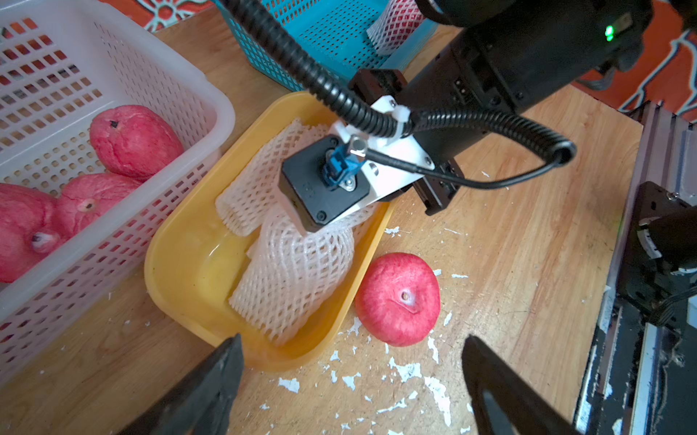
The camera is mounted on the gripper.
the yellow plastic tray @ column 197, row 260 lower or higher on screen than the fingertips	higher
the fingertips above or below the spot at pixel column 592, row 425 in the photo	above
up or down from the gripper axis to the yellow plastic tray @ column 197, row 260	down
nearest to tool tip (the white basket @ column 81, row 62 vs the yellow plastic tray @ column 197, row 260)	the yellow plastic tray
